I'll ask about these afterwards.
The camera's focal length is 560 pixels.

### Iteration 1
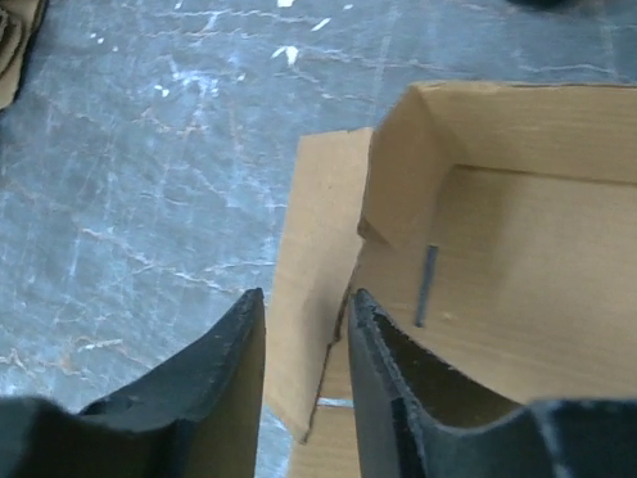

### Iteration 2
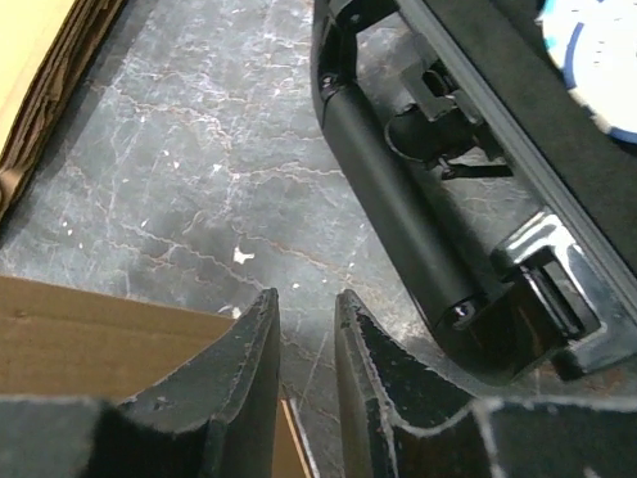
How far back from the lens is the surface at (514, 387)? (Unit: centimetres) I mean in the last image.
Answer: 17.0
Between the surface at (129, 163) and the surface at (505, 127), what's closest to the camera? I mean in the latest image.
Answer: surface at (505, 127)

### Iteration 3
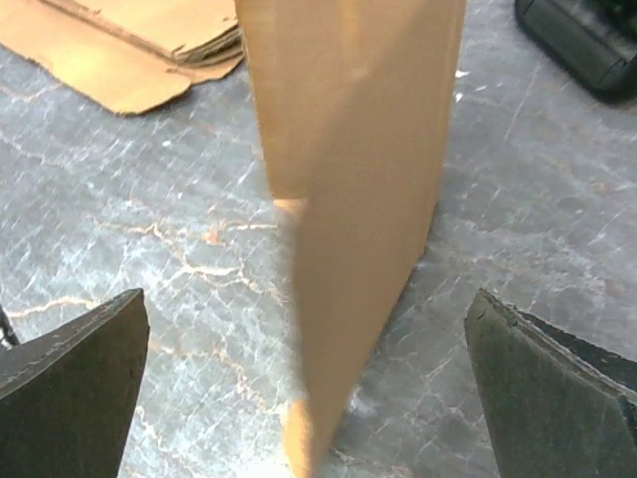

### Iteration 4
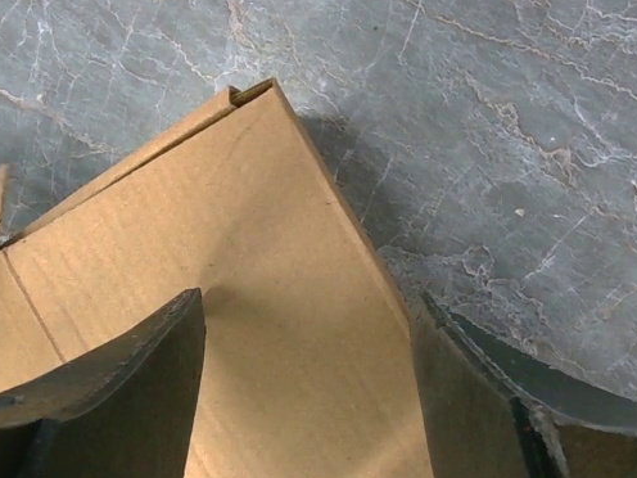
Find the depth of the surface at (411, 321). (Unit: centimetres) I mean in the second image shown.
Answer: 19.1
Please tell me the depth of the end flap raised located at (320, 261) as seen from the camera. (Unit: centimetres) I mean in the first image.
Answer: 15.6
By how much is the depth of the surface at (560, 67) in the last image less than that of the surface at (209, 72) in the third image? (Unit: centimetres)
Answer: 27.4
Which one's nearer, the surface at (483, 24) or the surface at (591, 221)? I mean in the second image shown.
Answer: surface at (591, 221)
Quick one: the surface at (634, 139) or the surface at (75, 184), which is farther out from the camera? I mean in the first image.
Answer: surface at (75, 184)
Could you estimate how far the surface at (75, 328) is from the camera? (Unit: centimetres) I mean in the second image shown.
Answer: 13.6
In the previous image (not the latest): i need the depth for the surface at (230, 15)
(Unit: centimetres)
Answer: 47.8
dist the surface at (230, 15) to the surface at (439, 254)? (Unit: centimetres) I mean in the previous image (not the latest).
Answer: 29.3
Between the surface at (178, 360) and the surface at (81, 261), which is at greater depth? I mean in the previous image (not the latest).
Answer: surface at (81, 261)
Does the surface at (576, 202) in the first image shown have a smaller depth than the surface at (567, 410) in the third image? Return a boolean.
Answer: False
